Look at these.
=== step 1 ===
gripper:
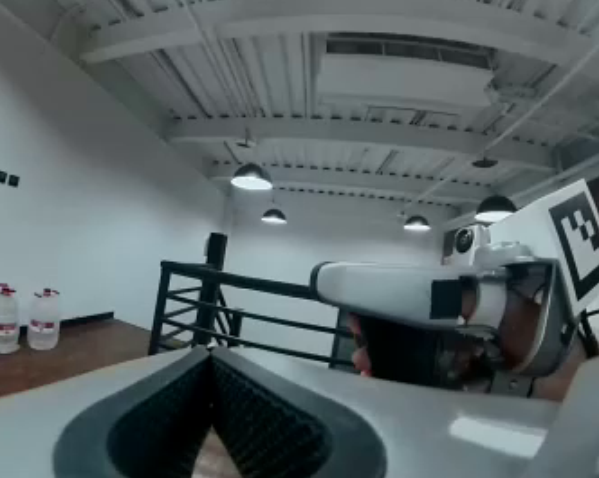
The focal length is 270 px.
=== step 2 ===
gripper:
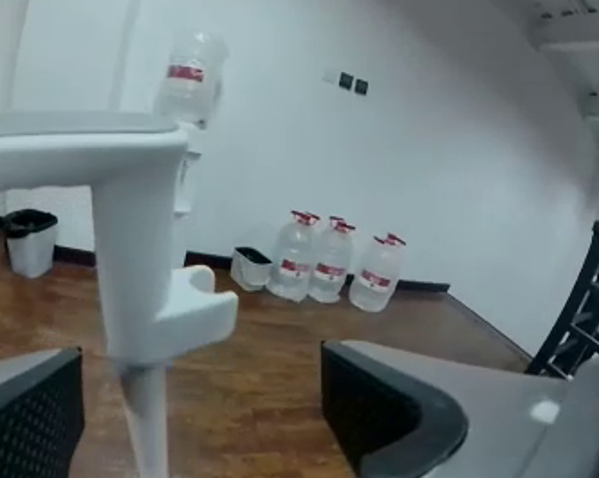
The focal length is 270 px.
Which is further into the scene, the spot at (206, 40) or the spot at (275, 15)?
spot at (275, 15)
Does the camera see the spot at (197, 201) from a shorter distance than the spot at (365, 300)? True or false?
True.
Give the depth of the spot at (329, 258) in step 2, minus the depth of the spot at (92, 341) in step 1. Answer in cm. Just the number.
-30
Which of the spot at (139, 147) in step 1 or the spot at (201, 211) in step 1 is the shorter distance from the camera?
spot at (139, 147) in step 1
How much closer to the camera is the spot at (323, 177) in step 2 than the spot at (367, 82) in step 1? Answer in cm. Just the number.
41
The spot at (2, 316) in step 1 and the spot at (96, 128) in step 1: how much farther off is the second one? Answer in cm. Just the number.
94
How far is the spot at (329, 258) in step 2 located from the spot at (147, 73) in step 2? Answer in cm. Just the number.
151
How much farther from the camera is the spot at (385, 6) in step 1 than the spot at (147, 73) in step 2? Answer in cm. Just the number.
38
